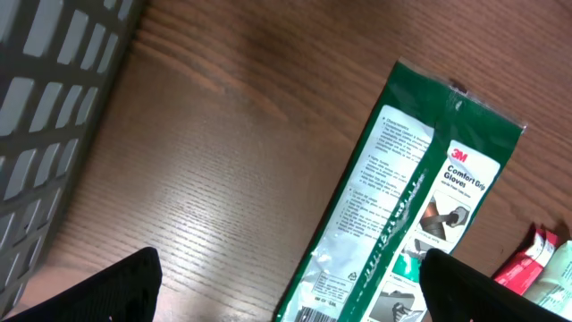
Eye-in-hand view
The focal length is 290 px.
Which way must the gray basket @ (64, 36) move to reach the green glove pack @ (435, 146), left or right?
Right
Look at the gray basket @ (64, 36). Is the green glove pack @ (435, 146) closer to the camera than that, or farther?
Farther
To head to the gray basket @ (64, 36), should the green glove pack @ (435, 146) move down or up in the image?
Up
